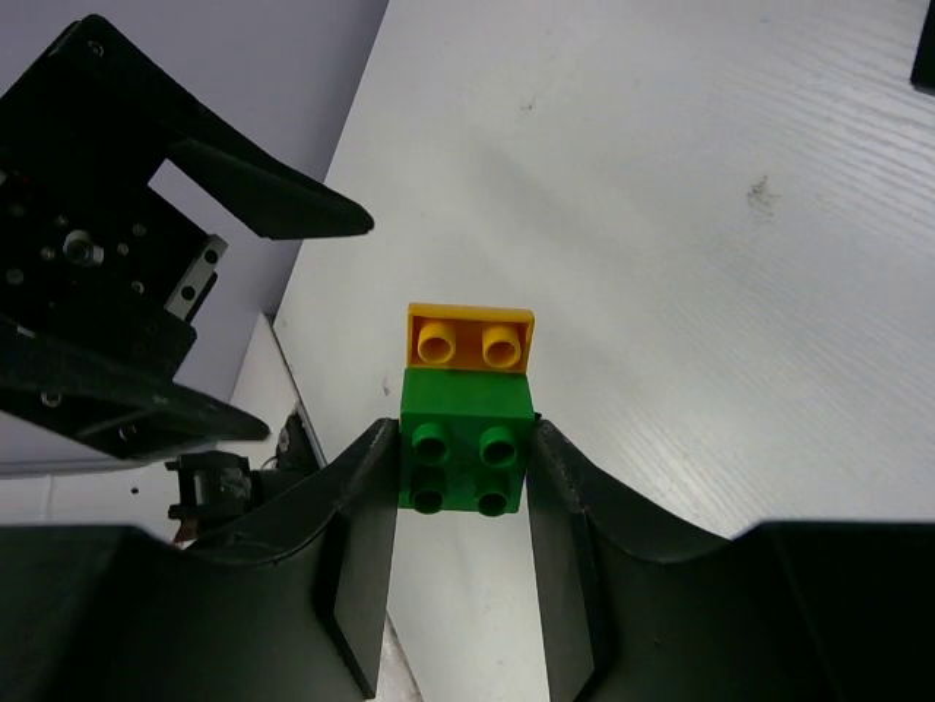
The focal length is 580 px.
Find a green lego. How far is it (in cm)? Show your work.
Location: (465, 420)
Edge pixels: (462, 510), (469, 371)
Size in pixels = sqrt((469 - 462)**2 + (510 - 371)**2) = 139 px
Real size ~ 3.5 cm
Depth = focal length * real size / size in pixels = 580 * 3.5 / 139 = 14.6 cm
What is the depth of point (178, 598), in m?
0.044
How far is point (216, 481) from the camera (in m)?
0.543
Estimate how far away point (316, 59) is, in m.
0.631
